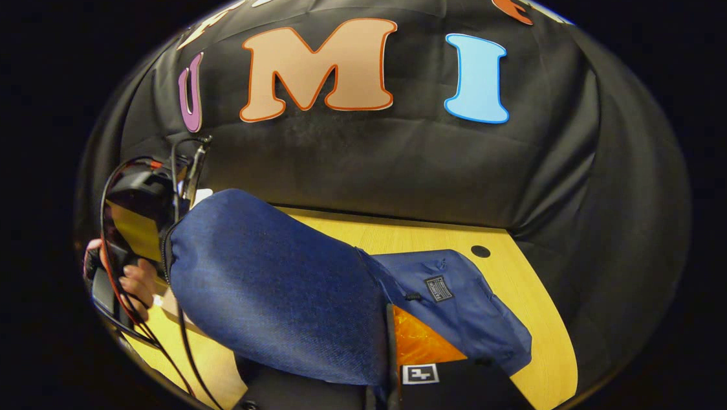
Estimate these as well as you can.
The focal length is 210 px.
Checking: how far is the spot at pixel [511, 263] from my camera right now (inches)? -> Approx. 15.4 inches.
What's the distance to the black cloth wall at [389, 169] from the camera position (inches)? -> Approx. 19.4 inches.
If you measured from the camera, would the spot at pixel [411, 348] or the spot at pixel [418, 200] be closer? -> The spot at pixel [411, 348].
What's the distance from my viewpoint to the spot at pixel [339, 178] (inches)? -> Approx. 20.5 inches.
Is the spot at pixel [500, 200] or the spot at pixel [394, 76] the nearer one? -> The spot at pixel [394, 76].
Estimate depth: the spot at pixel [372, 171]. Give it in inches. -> Approx. 19.7 inches.
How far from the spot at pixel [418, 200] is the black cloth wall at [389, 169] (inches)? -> Approx. 4.9 inches.
